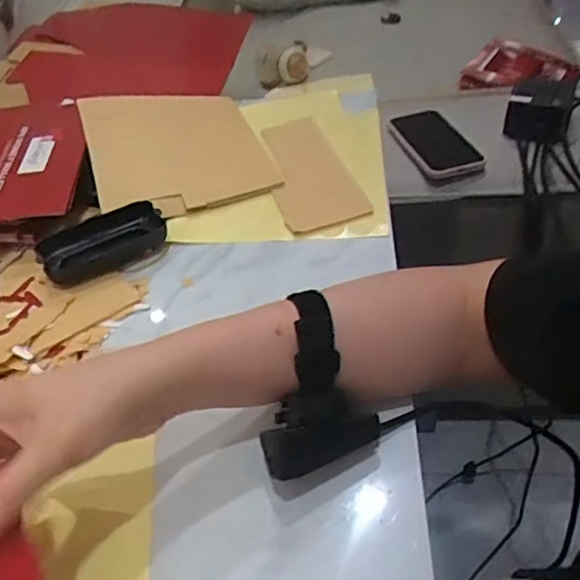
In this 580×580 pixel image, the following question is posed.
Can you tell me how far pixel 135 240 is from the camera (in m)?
0.544

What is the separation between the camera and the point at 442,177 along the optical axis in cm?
70.0

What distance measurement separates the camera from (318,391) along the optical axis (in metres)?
0.367

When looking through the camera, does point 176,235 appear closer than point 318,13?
Yes

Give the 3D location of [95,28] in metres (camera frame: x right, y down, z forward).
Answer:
(-0.364, -0.489, 1.111)

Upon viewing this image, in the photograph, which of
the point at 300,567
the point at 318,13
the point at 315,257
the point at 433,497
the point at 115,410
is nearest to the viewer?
the point at 115,410

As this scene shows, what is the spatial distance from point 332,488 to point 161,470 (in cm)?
11.3

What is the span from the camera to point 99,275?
1.723 ft

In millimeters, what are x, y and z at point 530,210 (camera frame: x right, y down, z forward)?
(283, -93, 698)

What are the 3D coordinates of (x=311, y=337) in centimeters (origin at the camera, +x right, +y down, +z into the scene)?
(1.3, 2.8, 35.7)

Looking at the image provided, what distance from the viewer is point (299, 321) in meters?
0.352

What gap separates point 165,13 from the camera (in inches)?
43.94

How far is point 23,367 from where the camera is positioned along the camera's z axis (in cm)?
45.7

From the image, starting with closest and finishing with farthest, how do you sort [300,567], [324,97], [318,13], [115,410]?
1. [115,410]
2. [300,567]
3. [324,97]
4. [318,13]

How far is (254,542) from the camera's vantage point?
13.90 inches

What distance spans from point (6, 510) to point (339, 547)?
0.603ft

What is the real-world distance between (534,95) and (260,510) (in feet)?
1.936

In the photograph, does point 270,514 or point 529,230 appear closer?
point 270,514

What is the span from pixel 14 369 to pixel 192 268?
0.164 metres

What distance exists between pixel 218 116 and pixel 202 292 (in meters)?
0.297

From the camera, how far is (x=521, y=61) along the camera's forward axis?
1265 mm

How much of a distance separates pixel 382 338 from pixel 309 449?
0.094 m
